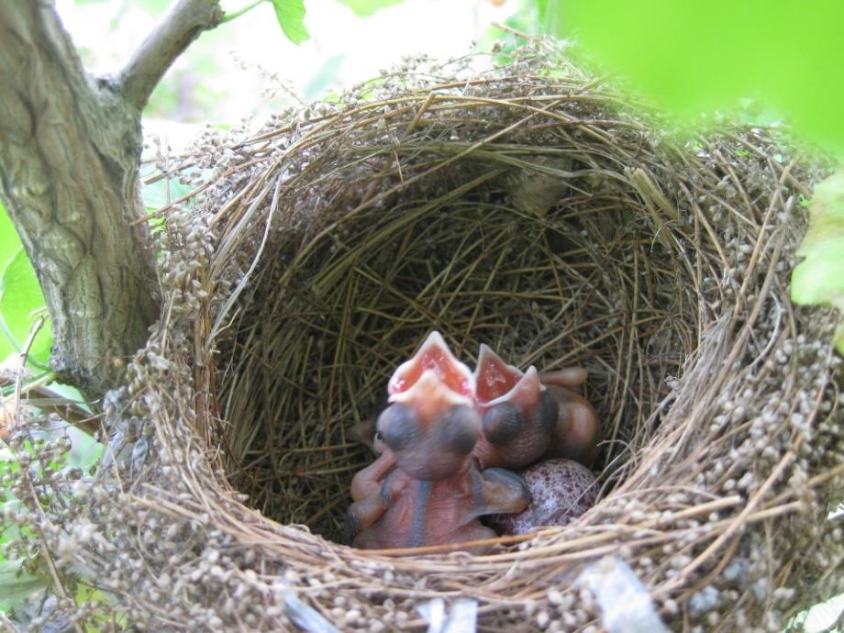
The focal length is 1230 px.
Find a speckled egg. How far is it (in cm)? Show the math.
Position in the image: (550, 497)
Edges: (495, 530), (591, 472)
Size in the image = sqrt((591 - 495)^2 + (530 - 472)^2) = 112 px
Actual size ≈ 2.1 cm
Depth = focal length * actual size / size in the image = 1230 * 2.1 / 112 = 23.1 cm
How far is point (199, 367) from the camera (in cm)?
21.3
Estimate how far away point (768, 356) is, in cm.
19.2
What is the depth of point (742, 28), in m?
0.104
